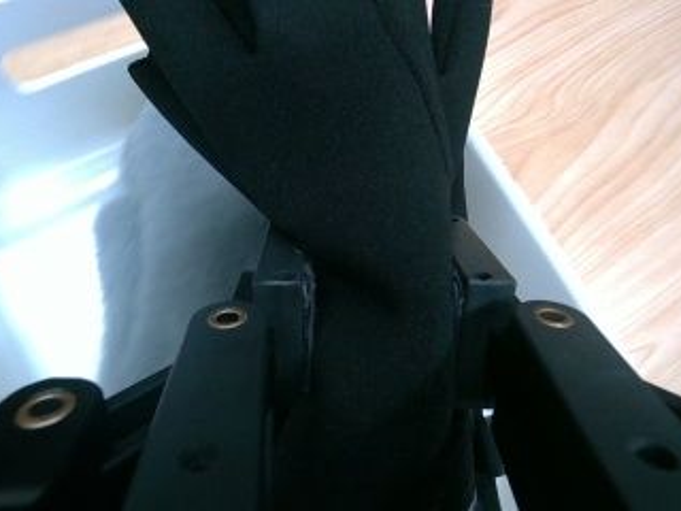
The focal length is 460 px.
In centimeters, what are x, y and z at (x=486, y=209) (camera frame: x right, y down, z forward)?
(5.7, -1.8, 18.2)

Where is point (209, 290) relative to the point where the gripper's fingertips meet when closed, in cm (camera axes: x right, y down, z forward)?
(-7.2, 1.5, 11.4)

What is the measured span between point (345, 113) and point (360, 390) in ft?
0.168

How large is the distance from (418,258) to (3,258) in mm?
218

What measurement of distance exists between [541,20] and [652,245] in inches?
6.73

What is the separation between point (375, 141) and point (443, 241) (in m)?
0.022

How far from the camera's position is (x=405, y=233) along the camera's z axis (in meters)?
0.085

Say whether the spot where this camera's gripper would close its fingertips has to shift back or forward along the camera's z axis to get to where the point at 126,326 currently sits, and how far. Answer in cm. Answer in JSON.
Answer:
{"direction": "forward", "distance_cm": 10.4}

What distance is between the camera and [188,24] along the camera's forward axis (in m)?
0.086

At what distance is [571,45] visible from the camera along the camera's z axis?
321 mm

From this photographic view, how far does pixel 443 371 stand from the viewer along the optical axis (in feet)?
0.272

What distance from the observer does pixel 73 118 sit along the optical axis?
0.212m

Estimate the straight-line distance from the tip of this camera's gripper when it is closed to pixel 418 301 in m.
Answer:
0.030

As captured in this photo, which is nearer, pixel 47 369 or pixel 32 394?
pixel 32 394

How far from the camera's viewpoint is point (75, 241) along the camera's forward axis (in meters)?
0.223

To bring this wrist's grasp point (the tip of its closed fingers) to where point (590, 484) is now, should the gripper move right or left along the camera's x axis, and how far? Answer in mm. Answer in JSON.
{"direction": "right", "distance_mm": 19}

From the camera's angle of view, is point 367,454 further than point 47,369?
No

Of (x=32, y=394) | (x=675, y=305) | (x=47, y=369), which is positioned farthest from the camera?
(x=675, y=305)

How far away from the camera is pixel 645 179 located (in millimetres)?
300

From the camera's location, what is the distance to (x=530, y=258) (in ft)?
0.570

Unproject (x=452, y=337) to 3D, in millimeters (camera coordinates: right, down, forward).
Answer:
(20, 15, 83)

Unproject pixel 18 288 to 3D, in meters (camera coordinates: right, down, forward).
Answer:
(-0.151, 0.015, 0.213)

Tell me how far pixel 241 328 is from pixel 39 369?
7.21 inches

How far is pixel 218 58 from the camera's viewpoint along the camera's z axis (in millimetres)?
86

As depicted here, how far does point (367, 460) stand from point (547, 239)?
0.379 ft

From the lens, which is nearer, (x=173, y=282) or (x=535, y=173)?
(x=173, y=282)

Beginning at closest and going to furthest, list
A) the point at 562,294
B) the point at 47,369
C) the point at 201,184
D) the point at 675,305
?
the point at 562,294
the point at 47,369
the point at 201,184
the point at 675,305
